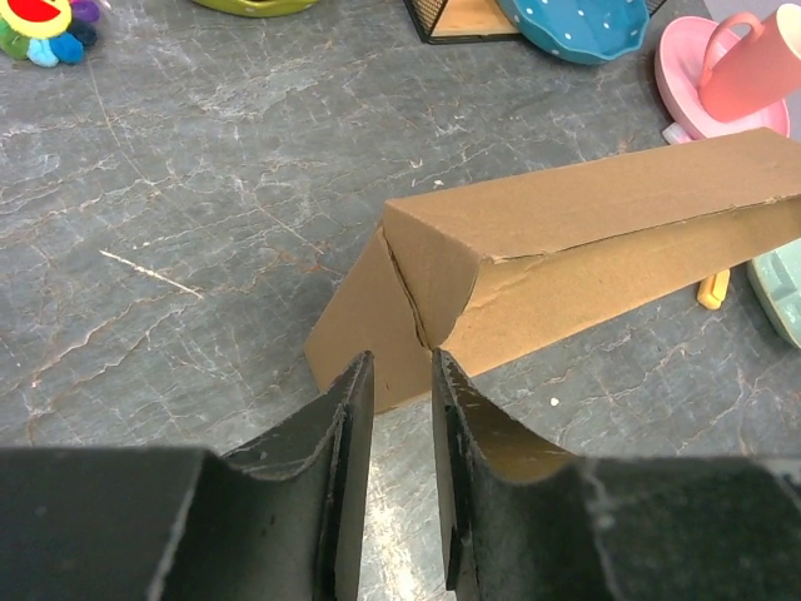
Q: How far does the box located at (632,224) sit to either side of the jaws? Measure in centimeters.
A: 8.4 centimeters right, approximately.
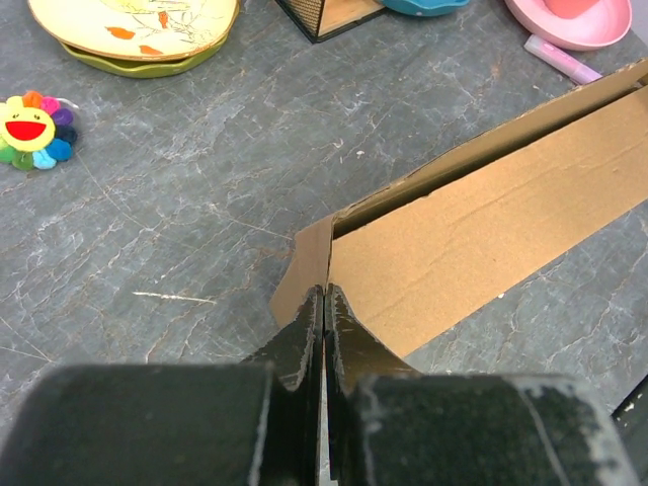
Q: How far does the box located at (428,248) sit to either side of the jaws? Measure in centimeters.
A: 4.7 centimeters right, approximately.
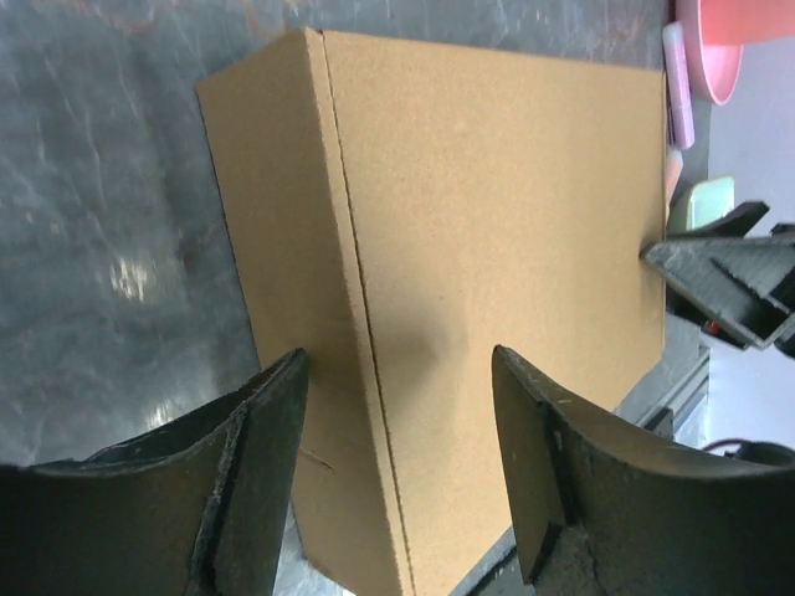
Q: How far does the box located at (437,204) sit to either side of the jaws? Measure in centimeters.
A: 1.2 centimeters right, approximately.
